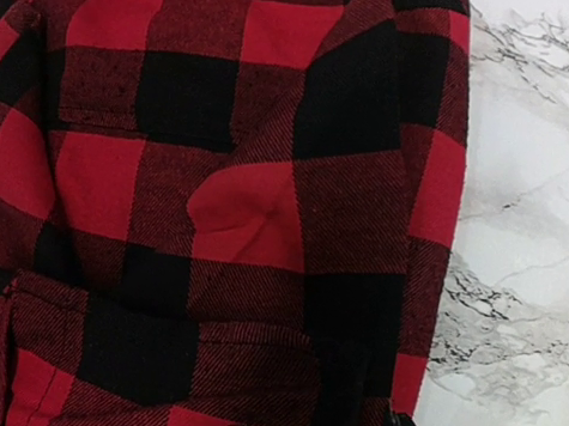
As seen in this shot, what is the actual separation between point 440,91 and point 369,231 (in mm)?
54

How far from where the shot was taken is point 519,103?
0.15 meters

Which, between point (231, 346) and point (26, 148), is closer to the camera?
point (231, 346)

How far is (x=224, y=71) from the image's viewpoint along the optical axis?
149 mm

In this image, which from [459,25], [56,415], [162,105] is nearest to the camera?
[56,415]

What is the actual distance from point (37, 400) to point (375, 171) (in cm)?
13.2

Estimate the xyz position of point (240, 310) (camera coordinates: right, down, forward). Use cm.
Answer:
(-1.4, 3.1, 12.7)

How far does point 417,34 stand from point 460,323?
10.4 centimetres

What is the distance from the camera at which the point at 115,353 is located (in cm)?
11.5

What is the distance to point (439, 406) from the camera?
0.13 m

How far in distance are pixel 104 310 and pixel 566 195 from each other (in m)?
0.18

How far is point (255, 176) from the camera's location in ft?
0.41

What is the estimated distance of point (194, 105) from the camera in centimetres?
15.0

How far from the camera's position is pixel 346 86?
121mm

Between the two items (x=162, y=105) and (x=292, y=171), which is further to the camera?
(x=162, y=105)

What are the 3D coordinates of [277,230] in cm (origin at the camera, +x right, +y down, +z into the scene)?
(-0.2, 0.5, 12.8)

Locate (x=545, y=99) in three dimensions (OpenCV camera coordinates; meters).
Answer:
(0.112, -0.051, 0.150)

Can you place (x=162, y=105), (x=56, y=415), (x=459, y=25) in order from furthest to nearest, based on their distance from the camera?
1. (x=162, y=105)
2. (x=459, y=25)
3. (x=56, y=415)

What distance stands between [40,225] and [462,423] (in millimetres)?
171

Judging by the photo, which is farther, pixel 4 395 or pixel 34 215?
pixel 34 215

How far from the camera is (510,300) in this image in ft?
0.44

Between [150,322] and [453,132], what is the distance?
0.11 metres

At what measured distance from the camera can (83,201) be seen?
14.9cm
